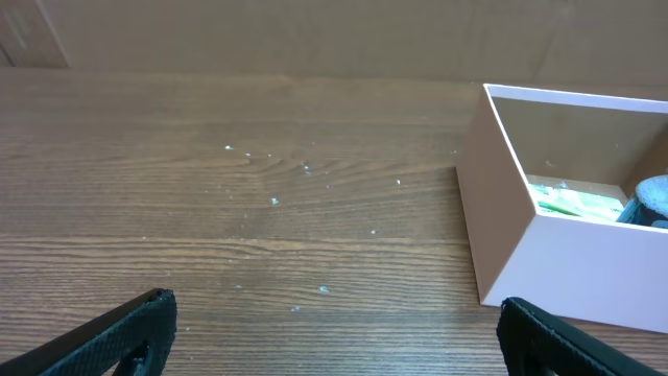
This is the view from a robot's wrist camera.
Q: Please tell me the depth of the surface at <103, 174> as seen from the camera. In millimetres, please.
A: 367
Q: Give me the depth of the surface at <207, 304>. In millimetres, please.
A: 257
Q: Depth check: is the surface at <326, 70> in front of the surface at <543, 111> from the camera's point of view?
A: No
